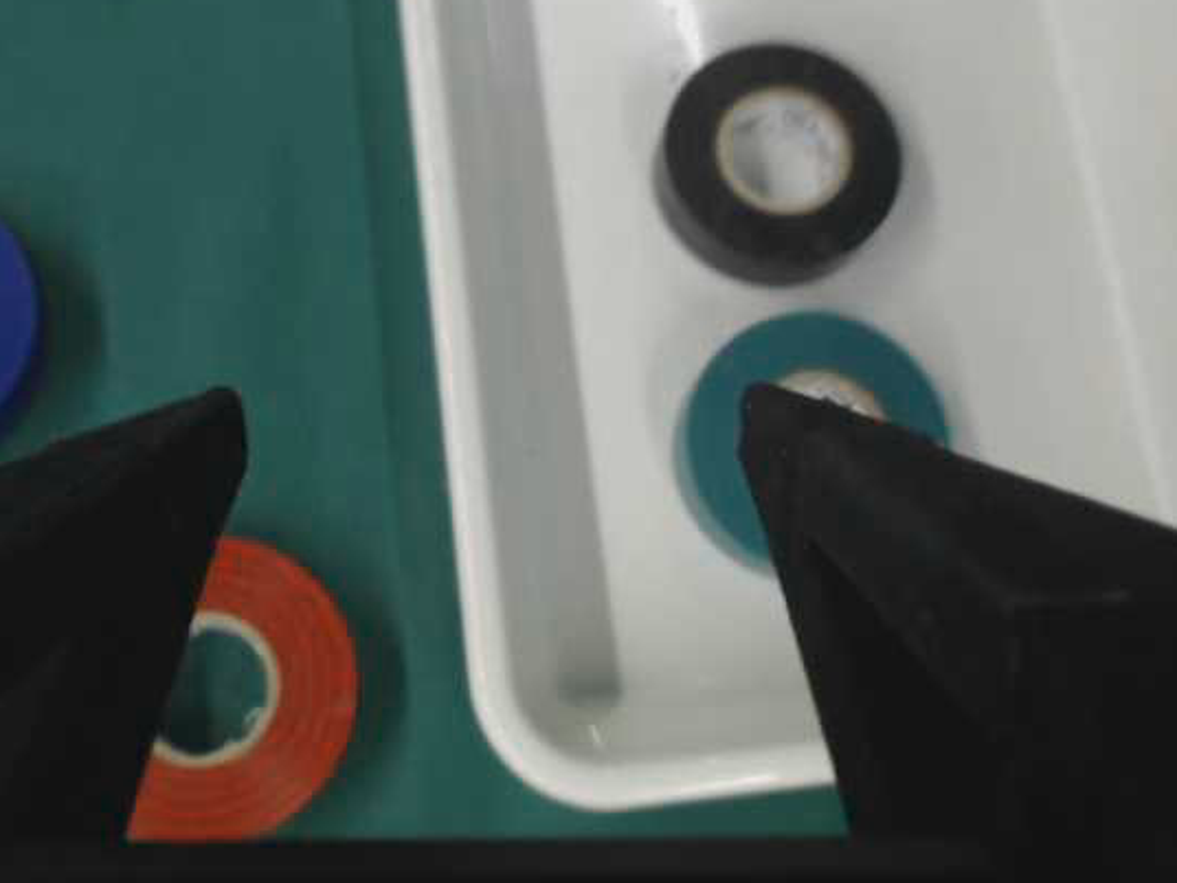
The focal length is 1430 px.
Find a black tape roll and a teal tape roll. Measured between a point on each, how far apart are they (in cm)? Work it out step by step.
Black tape roll: at (778, 102), depth ≈ 39.7 cm
Teal tape roll: at (798, 343), depth ≈ 37.7 cm
Difference in the image plane ≈ 6.8 cm
Depth difference = 39.7 − 37.7 = 2.0 cm
Distance = √(difference in the image plane² + depth difference²) = √(6.8² + 2.0²) = 7.1 cm
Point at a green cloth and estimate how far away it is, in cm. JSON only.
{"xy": [124, 38], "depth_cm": 40.6}
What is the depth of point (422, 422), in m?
0.385
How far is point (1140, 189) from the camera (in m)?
0.403
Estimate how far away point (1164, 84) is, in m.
0.395
